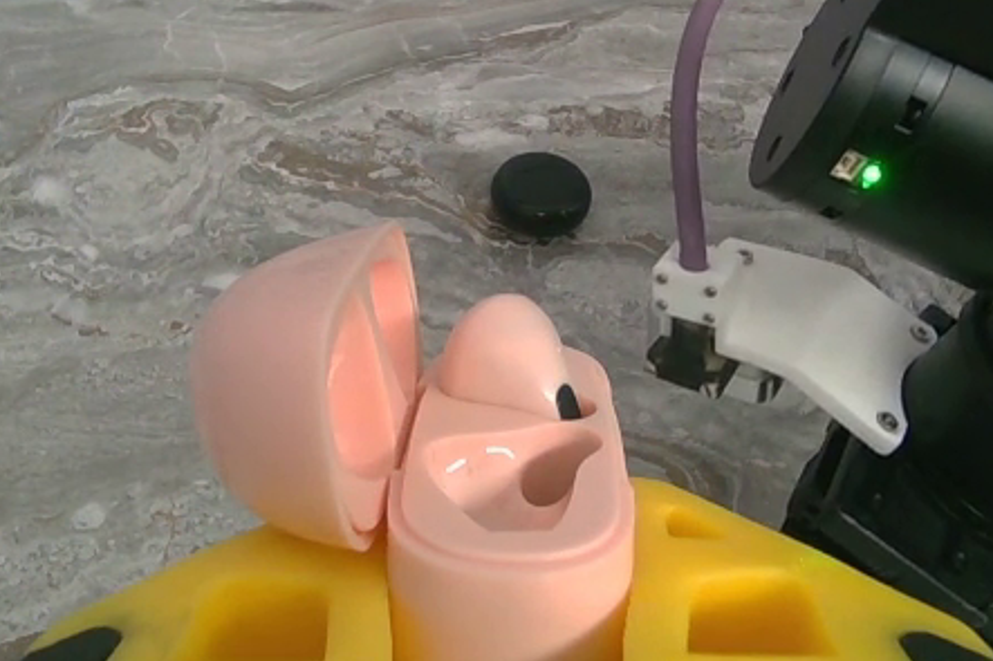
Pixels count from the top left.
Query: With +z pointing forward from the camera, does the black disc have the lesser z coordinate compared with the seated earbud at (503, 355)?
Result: no
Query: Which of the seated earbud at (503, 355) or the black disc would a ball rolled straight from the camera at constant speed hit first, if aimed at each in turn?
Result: the seated earbud
